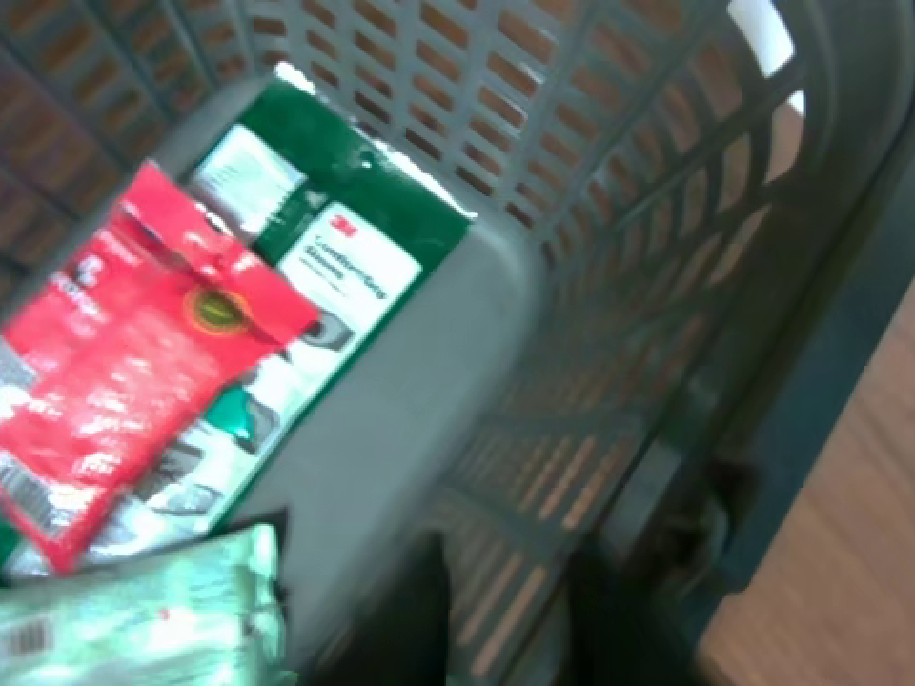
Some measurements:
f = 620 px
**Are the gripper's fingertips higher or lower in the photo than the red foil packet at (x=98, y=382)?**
Lower.

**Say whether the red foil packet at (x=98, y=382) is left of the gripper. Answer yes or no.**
Yes.

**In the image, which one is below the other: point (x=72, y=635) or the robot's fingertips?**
Point (x=72, y=635).

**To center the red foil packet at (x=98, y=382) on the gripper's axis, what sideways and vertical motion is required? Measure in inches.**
Left 7.5 inches / down 2.8 inches.

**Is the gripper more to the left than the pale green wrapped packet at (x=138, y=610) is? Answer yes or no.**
No.

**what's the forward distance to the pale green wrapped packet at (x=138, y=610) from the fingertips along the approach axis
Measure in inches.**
About 5.1 inches.

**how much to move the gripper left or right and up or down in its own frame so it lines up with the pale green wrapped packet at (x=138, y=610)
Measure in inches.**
Left 6.7 inches / down 6.5 inches.

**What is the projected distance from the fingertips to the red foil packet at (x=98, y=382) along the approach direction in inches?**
About 7.1 inches.

